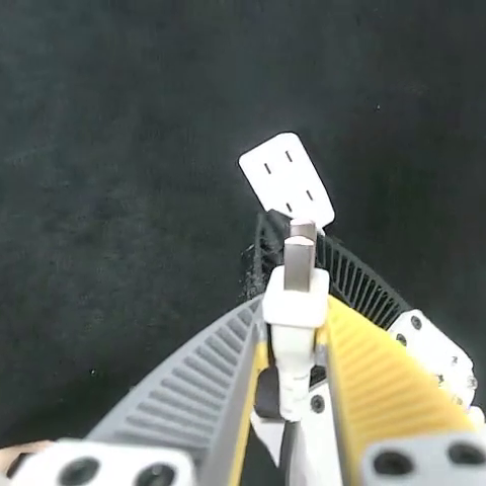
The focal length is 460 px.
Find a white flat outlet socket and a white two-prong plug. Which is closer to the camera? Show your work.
White flat outlet socket: at (287, 179), depth: about 24.2 cm
White two-prong plug: at (298, 289), depth: about 12.0 cm
Comparison: 12.0 < 24.2
Answer: white two-prong plug
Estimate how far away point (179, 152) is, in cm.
23.2
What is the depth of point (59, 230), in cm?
21.9
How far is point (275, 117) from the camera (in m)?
0.24
